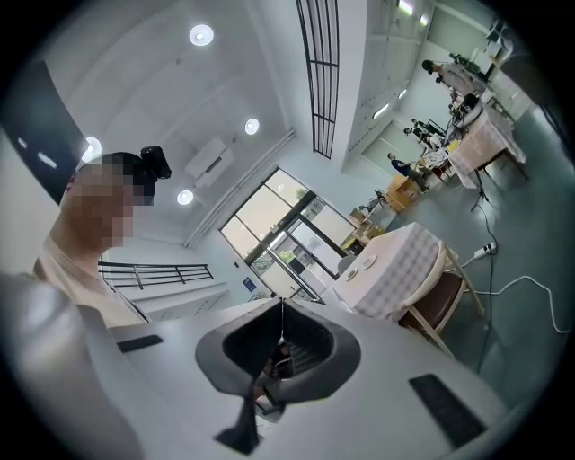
Measured from the camera, the point at (213, 207) is 14.3 feet away.
Looking through the camera, the point at (218, 238) is about 15.3 feet away.
The distance of the point at (233, 211) from the point at (213, 207) is about 2.6 feet.
Measured from the camera, the farther of the point at (233, 211) and the point at (269, 271) is the point at (233, 211).
The depth of the point at (229, 260) is 14.4 feet.
As the crow flies, the point at (218, 238) to the point at (269, 271) is 7.3 feet.
